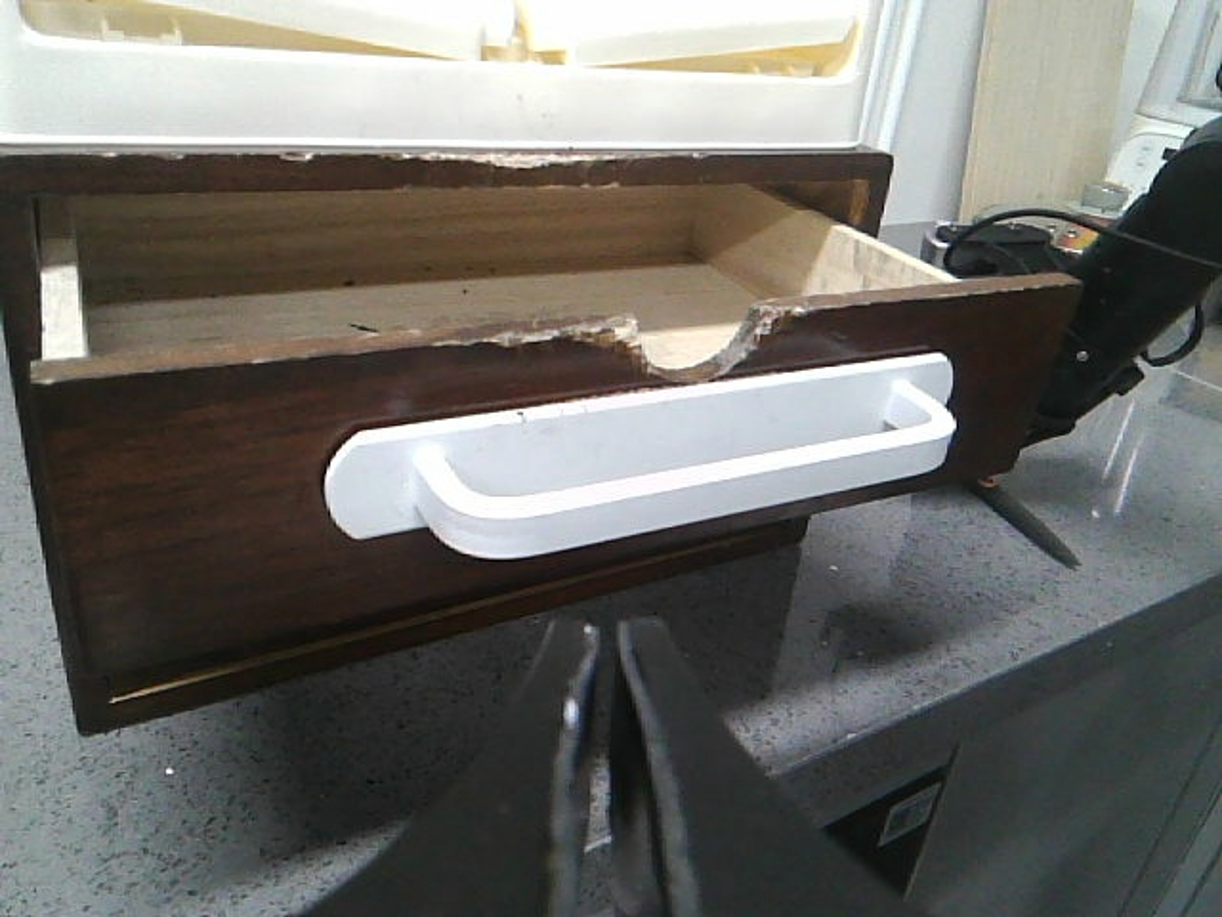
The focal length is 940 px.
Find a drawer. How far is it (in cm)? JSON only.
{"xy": [214, 505], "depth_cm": 22.0}
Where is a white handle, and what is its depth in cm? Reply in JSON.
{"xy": [506, 486], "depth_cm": 24.2}
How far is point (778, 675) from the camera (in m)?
0.42
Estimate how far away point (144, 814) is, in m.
0.33
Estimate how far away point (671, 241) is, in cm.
52.9
